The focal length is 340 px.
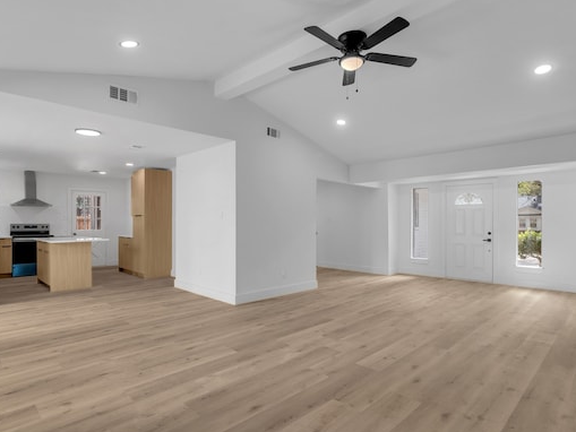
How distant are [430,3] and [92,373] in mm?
4234

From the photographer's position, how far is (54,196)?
8.95m

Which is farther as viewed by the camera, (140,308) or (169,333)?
(140,308)

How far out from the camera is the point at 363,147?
23.1 ft

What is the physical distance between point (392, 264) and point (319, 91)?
5.06 metres

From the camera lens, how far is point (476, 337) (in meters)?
3.86

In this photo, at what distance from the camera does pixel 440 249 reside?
26.5 ft

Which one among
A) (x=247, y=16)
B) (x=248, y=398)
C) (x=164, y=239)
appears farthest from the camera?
(x=164, y=239)

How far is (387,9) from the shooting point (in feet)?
9.90

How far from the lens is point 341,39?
3.21 meters

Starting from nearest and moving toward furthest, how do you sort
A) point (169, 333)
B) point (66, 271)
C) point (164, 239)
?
1. point (169, 333)
2. point (66, 271)
3. point (164, 239)

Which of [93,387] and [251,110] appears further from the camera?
[251,110]

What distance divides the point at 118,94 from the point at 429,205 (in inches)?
274

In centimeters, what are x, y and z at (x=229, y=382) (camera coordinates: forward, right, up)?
(272, -47, -134)

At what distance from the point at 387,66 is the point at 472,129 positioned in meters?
2.36

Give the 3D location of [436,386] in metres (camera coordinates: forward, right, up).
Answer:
(2.71, 1.17, -1.34)

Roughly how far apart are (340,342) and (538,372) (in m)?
1.75

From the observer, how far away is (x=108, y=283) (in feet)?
23.2

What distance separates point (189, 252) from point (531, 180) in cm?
688

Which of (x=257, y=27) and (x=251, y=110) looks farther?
(x=251, y=110)

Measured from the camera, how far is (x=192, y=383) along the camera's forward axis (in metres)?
2.69

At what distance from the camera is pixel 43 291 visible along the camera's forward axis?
6.24 metres

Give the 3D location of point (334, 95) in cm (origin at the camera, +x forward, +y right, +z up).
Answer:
(518, 70, 182)
